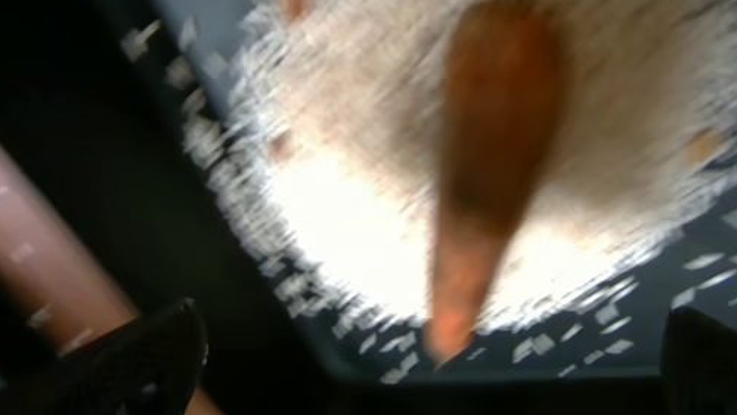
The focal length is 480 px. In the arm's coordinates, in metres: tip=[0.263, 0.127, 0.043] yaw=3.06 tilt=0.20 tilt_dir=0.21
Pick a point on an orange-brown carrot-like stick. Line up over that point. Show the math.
Orange-brown carrot-like stick: at (502, 59)
Spot straight below the gripper: (464, 193)
Error right in the image ≈ 0.008 m
Error up in the image ≈ 0.043 m
Image right, in the arm's axes = (cos(yaw), sin(yaw)) = (cos(3.06), sin(3.06)) = (-0.997, 0.082)
Image up, in the arm's axes = (-sin(yaw), cos(yaw)) = (-0.082, -0.997)
Move = error right × image right + error up × image up = 0.008 × (-0.997, 0.082) + 0.043 × (-0.082, -0.997) = (-0.012, -0.042) m
Target = tip + move = (0.263, 0.127) + (-0.012, -0.042) = (0.251, 0.085) m
Length of the move = √((-0.012)² + (-0.042)²) = 0.044 m
Lined up before moving (within 0.02 m)? 0.044 ≥ 0.02, so no
